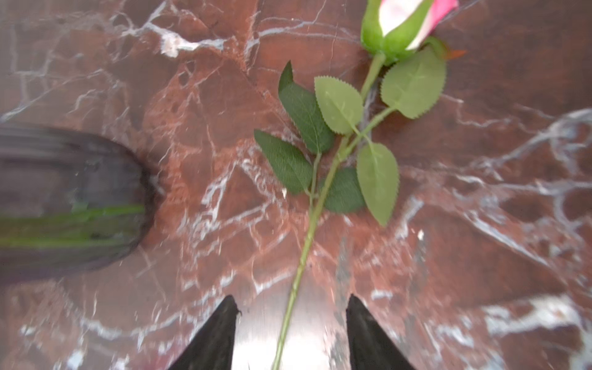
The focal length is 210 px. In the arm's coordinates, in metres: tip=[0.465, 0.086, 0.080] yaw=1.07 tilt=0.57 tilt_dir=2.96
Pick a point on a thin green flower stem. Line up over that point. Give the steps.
Thin green flower stem: at (379, 59)
Spot straight below the gripper: (308, 263)
Offset right in the image ≈ 0.050 m
Offset up in the image ≈ 0.133 m
Image right, in the arm's axes = (cos(yaw), sin(yaw)) = (cos(1.07), sin(1.07)) = (0.480, 0.877)
Image up, in the arm's axes = (-sin(yaw), cos(yaw)) = (-0.877, 0.480)
Move = offset right · image right + offset up · image up = 0.050 · (0.480, 0.877) + 0.133 · (-0.877, 0.480) = (-0.093, 0.108) m
Goal = tip + move = (0.465, 0.086) + (-0.093, 0.108) = (0.372, 0.194) m
Distance to move = √((-0.093)² + 0.108²) = 0.143 m
Already lined up (within 0.02 m)? 0.143 ≥ 0.02, so no
